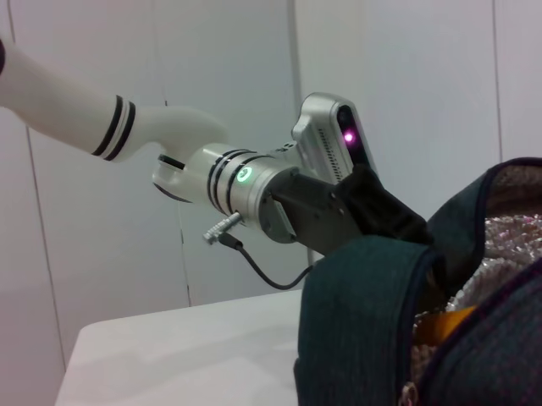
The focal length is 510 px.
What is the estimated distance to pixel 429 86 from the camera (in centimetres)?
82.1

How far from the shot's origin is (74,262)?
1434mm

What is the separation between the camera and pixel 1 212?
1.394 metres

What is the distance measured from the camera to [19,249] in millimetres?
1409

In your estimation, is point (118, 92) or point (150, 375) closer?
point (150, 375)

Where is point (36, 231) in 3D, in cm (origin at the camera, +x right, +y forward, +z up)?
(-65.4, 141.2, -7.0)

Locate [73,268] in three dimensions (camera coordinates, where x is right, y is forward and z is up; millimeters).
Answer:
(-564, 1435, -175)

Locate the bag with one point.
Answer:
(364,322)

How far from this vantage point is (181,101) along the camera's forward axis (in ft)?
4.714

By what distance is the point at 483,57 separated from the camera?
2.276 ft

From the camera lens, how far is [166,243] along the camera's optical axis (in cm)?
146.6

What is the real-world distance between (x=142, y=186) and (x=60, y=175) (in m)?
0.218

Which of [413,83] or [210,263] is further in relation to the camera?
[210,263]

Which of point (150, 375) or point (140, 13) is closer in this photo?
point (150, 375)

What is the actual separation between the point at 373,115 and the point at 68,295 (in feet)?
3.216

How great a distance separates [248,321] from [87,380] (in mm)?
201

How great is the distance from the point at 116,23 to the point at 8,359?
3.190ft

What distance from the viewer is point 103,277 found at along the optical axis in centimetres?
144.9
